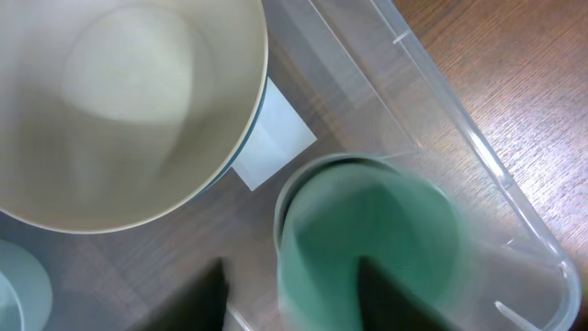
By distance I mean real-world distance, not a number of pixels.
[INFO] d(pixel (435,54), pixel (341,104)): 10 cm
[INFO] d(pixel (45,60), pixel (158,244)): 16 cm
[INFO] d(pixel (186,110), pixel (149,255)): 13 cm
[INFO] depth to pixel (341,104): 26 cm
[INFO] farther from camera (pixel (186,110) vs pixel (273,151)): Pixel (273,151)
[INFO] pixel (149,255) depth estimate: 26 cm
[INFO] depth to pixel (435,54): 26 cm
